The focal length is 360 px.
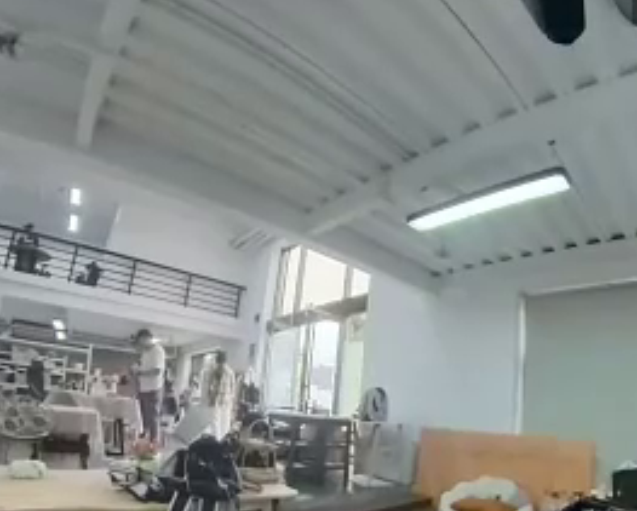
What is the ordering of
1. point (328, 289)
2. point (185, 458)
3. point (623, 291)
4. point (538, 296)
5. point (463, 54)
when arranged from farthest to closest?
1. point (328, 289)
2. point (538, 296)
3. point (623, 291)
4. point (463, 54)
5. point (185, 458)

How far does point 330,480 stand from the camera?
3714 millimetres

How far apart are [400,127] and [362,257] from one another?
171.0 cm

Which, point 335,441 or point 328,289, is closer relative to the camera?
point 335,441

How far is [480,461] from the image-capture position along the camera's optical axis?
3063 mm

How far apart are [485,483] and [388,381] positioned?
1935 mm

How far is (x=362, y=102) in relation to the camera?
7.161ft

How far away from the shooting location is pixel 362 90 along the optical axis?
2095mm

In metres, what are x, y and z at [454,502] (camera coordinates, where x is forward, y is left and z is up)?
(2.638, -1.187, -2.229)

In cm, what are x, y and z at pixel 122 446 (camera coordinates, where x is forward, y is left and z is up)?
(418.7, 267.1, -228.0)

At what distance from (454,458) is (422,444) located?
0.451 metres

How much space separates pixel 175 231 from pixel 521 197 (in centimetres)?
530.4

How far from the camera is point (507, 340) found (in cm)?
344.7

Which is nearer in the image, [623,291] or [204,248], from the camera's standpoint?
[623,291]

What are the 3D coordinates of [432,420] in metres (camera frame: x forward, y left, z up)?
(3.799, -1.301, -1.900)

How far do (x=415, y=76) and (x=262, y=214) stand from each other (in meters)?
1.716

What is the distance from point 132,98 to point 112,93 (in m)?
0.128

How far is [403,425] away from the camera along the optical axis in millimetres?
3933

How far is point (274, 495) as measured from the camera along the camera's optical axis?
150.6 cm

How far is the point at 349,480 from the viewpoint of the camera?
369.7cm

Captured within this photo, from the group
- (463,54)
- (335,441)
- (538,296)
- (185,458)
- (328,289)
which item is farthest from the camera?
(328,289)

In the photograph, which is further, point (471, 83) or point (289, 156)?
point (289, 156)

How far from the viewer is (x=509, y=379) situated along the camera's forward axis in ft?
10.730
